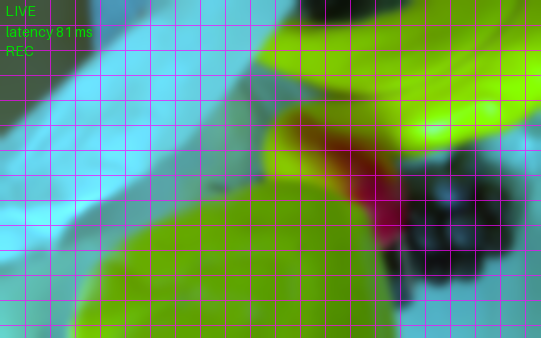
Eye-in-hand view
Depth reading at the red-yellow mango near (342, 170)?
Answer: The depth is 20.4cm.
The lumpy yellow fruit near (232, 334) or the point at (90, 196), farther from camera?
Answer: The point at (90, 196) is further.
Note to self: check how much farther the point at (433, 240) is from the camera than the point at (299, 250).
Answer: Roughly 14.7cm.
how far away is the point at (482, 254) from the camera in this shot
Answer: Approximately 22.7cm.
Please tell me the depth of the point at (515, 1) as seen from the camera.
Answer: 18.2cm.
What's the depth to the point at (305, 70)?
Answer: Its depth is about 23.9cm.
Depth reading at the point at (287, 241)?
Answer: Depth: 8.4cm.
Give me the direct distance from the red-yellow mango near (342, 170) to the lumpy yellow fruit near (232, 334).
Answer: It comes to 13.9cm.
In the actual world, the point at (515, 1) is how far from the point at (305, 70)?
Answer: approx 10.0cm
